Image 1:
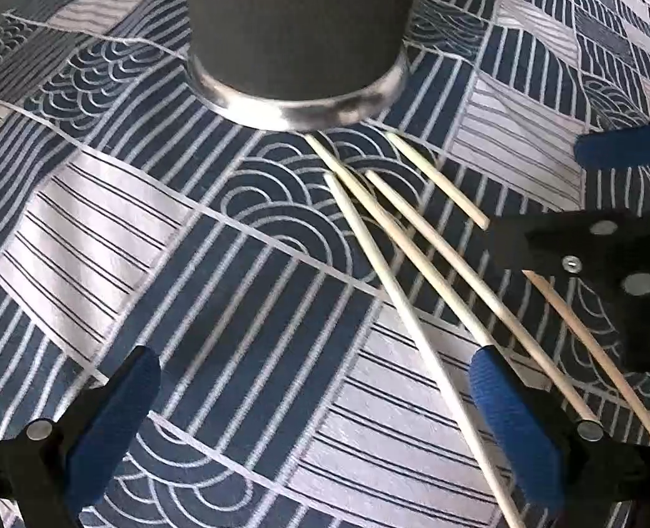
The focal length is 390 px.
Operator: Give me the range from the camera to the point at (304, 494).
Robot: Roughly 102 mm
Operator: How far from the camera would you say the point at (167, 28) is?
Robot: Roughly 180 mm
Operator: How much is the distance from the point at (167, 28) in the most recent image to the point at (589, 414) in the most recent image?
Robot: Roughly 281 mm
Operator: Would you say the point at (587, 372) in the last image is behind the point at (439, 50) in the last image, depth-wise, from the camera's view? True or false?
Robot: False
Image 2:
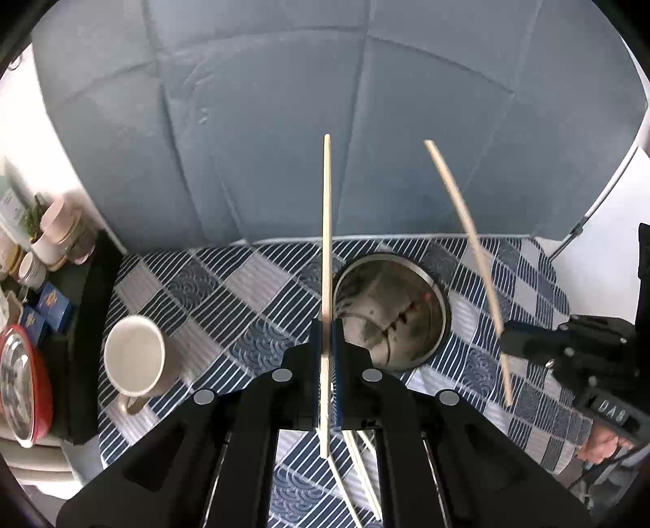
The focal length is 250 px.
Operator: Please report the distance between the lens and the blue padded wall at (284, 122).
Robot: Roughly 238 mm
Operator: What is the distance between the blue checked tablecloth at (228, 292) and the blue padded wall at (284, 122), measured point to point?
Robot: Roughly 232 mm
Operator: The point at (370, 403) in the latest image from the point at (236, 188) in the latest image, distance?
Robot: Roughly 310 mm
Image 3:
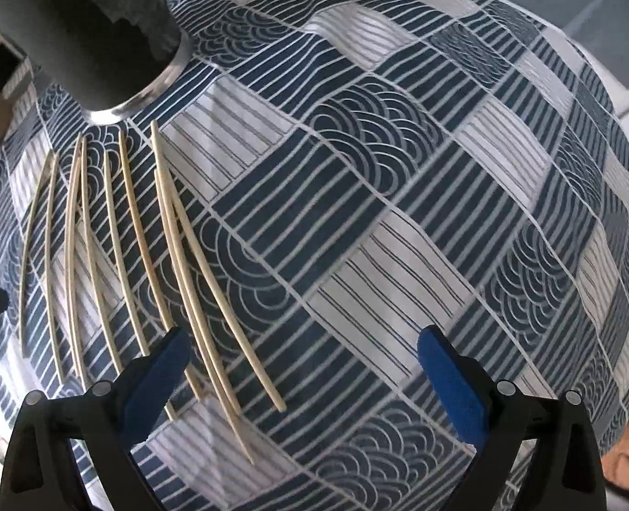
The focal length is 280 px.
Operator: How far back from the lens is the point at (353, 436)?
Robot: Roughly 142 mm
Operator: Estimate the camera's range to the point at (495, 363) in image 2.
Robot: Roughly 336 mm
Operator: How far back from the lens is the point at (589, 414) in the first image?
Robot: Roughly 113 mm
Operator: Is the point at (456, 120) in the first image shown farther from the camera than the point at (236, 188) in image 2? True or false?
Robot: False
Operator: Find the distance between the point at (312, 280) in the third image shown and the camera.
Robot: Roughly 154 mm
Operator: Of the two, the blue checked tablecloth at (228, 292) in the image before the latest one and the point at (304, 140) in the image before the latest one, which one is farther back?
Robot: The blue checked tablecloth at (228, 292) in the image before the latest one
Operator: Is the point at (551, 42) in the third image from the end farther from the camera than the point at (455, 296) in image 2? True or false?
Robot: False
